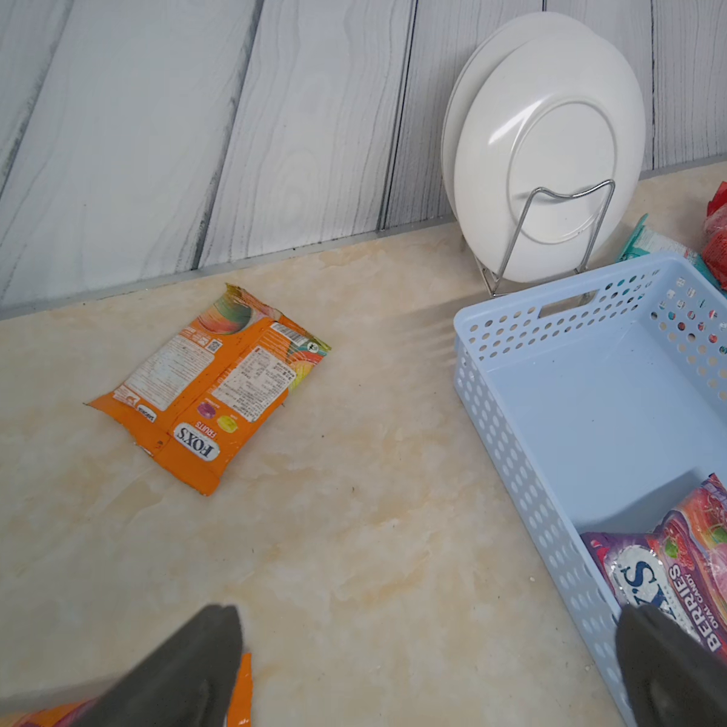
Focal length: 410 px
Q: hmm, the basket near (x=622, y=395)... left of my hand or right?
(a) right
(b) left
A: (a)
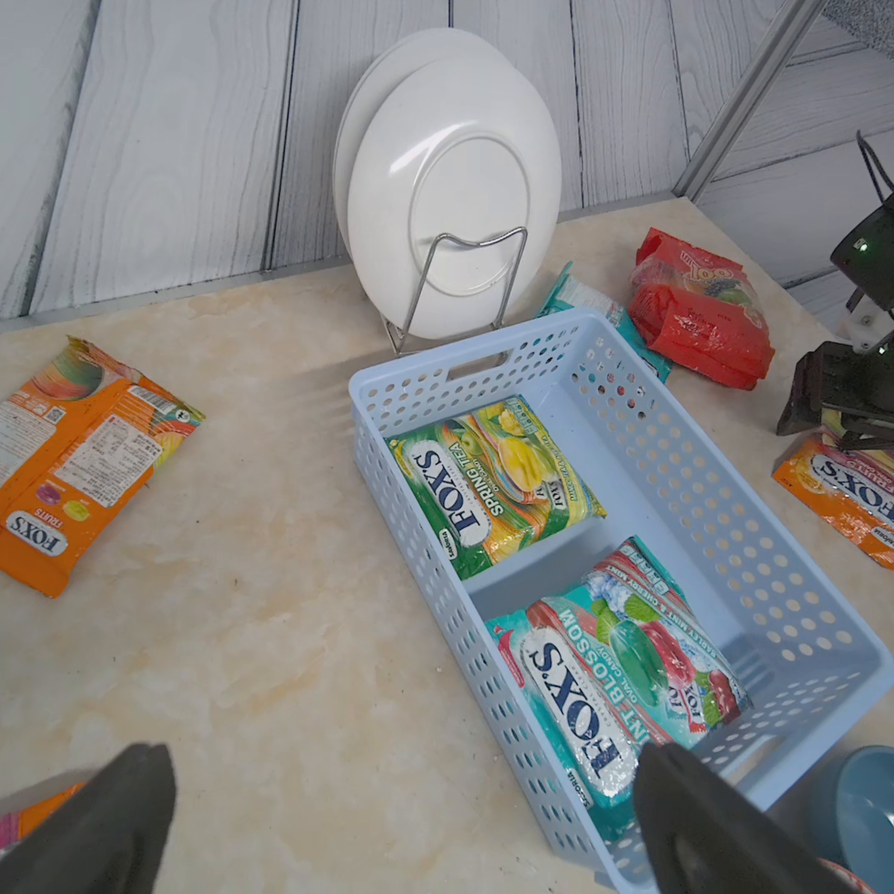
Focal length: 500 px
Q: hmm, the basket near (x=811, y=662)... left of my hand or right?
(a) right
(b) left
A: (a)
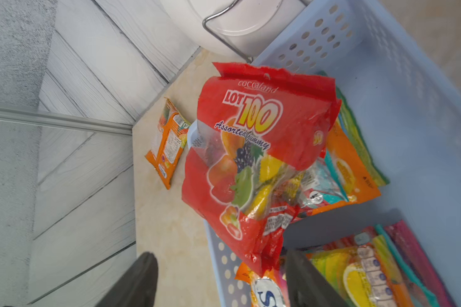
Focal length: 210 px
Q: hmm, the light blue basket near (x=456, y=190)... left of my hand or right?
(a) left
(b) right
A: (b)
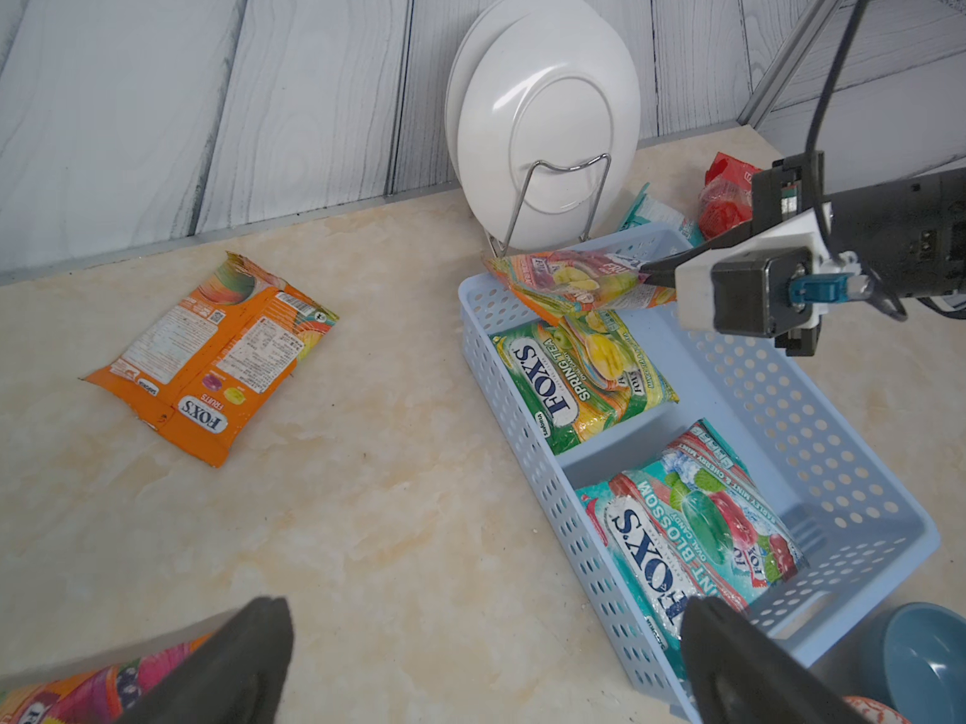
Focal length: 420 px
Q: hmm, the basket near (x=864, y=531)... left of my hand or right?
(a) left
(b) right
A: (b)
